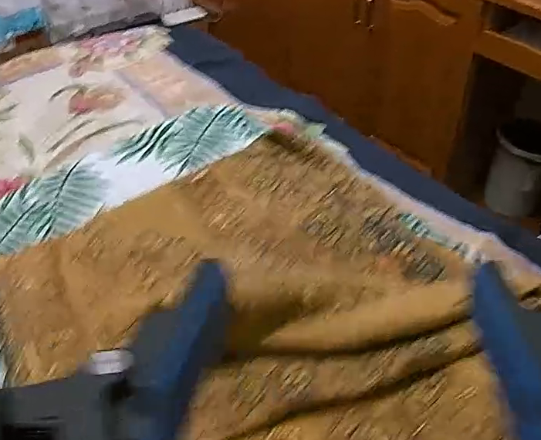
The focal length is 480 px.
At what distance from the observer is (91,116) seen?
0.969 m

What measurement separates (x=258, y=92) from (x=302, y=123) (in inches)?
6.88

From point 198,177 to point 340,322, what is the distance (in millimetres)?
173

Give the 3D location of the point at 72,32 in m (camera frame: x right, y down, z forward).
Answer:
(-0.846, -0.728, 1.740)

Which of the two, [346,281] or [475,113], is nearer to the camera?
[346,281]

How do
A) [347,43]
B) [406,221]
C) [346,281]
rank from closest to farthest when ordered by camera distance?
1. [346,281]
2. [406,221]
3. [347,43]

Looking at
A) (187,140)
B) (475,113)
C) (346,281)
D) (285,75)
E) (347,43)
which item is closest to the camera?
(346,281)

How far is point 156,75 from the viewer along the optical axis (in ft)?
3.656

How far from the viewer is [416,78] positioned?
4.170ft

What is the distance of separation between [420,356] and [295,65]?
61.74 inches

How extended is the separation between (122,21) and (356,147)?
145.7 cm

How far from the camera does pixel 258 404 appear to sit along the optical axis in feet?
0.742

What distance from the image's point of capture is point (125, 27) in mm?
1795

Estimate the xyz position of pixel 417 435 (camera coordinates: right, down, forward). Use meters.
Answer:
(0.064, 0.103, 0.200)

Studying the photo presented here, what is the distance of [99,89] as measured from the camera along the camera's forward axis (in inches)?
41.81

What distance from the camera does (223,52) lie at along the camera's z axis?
121.3 cm

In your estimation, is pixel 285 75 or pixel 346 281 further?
pixel 285 75

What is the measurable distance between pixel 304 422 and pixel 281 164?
0.687ft

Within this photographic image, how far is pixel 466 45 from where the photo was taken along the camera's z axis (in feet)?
3.587

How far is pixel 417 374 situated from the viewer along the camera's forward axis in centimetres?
22.7

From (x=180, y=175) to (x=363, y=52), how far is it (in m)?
1.175

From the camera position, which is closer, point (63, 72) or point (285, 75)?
point (63, 72)

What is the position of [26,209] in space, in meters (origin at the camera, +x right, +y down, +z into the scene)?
(-0.201, -0.002, 0.355)
